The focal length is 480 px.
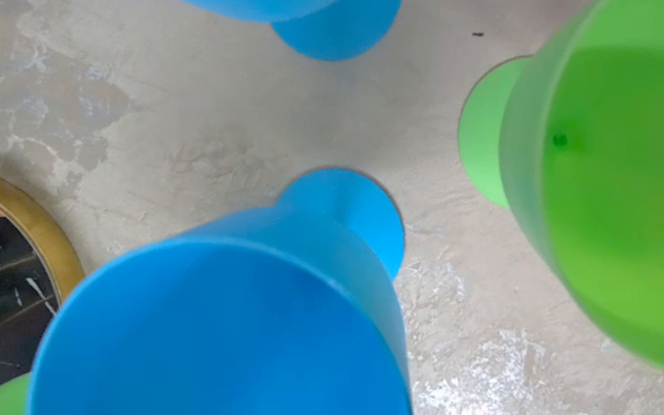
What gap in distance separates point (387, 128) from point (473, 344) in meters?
0.12

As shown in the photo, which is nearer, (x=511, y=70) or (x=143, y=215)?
(x=511, y=70)

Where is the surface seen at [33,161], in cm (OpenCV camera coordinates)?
(-16.1, -2.4, 28.8)

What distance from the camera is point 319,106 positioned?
0.26 m

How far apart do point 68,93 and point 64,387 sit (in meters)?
0.20

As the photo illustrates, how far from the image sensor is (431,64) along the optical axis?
24.7 cm

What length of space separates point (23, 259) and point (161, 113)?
10.1 centimetres

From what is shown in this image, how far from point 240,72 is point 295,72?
0.097ft

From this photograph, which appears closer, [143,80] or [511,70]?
[511,70]

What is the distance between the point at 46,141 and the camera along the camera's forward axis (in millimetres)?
285

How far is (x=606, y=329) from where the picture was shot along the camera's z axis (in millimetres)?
92

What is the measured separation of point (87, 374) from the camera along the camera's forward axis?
0.416ft

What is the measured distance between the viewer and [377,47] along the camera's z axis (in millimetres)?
250

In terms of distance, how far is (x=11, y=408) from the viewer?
0.15 metres

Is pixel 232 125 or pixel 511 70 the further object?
pixel 232 125

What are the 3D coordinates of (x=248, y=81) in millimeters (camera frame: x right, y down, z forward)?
(-42, -63, 263)

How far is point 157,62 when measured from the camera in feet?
0.88

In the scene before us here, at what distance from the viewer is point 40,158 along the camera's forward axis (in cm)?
28.7

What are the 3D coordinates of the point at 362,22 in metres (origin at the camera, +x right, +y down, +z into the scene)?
(0.017, -0.089, 0.246)

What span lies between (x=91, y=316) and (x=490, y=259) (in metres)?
0.20

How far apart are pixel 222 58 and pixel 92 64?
7.0 centimetres
